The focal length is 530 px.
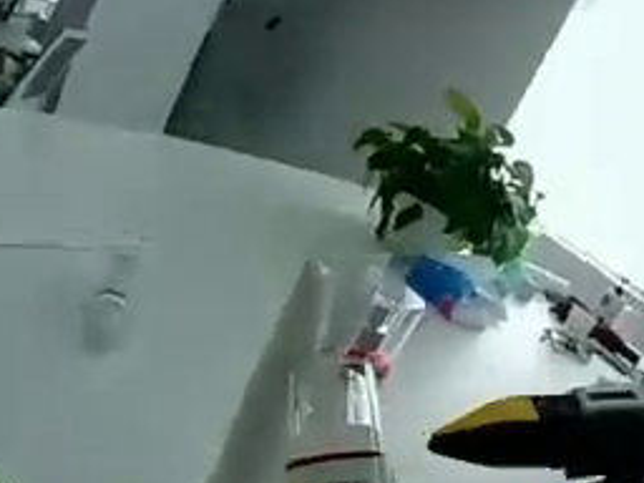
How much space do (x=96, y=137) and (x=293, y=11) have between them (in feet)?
9.405

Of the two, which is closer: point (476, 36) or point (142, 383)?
point (142, 383)

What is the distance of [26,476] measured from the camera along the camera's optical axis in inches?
9.67

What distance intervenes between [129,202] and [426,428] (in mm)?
494

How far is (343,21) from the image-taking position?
320.2cm

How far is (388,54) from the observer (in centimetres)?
297.9

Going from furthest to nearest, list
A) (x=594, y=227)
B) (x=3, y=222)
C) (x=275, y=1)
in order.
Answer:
(x=275, y=1), (x=594, y=227), (x=3, y=222)

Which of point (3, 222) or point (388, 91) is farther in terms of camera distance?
point (388, 91)

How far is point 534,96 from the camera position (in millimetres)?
2500

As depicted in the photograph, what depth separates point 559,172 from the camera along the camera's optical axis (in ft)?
7.849

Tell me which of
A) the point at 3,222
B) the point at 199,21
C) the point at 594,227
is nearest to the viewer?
the point at 3,222

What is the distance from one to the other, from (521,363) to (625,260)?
1.701 meters

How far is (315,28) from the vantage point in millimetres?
3327

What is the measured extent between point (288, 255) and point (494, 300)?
1.243 feet

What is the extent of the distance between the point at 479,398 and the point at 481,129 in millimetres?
694

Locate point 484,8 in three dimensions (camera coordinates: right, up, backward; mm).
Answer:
(851, 1323, -2650)

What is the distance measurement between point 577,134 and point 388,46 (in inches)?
47.76

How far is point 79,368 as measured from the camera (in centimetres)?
35.6

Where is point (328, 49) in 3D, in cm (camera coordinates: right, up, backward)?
(2.6, 123.7, -324.5)

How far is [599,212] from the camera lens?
7.398ft

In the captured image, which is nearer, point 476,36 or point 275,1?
point 476,36

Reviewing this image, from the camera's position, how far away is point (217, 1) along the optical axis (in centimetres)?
291.1

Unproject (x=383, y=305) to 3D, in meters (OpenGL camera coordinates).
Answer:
(0.030, -0.031, -0.257)
